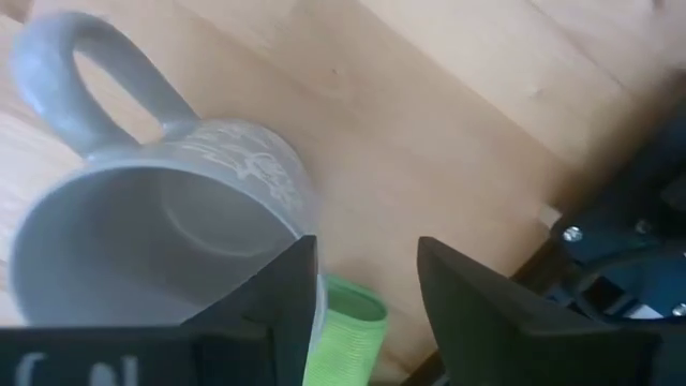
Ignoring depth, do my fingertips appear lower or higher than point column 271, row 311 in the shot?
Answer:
higher
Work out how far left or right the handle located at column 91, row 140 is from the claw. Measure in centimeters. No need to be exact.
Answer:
left 8 cm
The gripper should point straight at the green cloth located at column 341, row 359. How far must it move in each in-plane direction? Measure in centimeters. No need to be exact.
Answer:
left 1 cm; down 12 cm
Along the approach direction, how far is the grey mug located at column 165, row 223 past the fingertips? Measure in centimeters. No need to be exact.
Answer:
about 6 cm
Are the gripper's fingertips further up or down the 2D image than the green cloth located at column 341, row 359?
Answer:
up
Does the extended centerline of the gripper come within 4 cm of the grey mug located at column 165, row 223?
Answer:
no
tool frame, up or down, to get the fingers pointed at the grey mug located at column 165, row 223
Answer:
down
